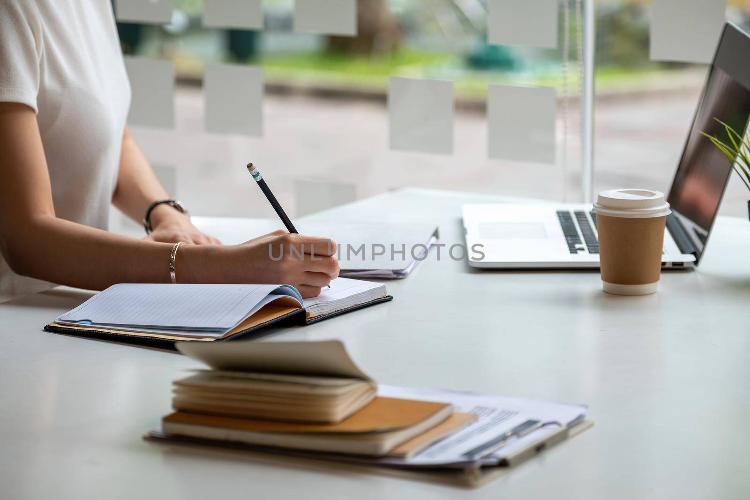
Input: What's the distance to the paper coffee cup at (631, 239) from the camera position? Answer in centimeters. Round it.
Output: about 129 cm
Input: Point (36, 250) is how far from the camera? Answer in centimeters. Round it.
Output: about 135 cm
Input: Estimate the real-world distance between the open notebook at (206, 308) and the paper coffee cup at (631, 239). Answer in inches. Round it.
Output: about 17 in
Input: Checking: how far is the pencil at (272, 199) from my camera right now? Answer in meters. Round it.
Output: about 1.31 m
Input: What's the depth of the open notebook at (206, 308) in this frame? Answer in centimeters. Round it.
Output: about 118 cm
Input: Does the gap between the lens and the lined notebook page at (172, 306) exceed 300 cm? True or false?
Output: false
